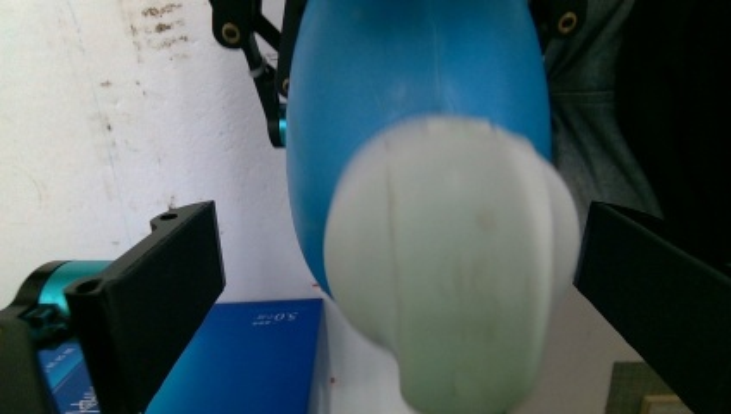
does the wooden chopstick seen at (275, 157) sit further than 0.04 m away from the lens
(Y/N)
Not visible? Then just say "not visible".
Answer:
not visible
Locate the cap with one point. Not visible? Then just say "not visible".
Answer:
(449, 266)
What's the depth of the spot at pixel (478, 43) in this frame?
Answer:
0.077 m
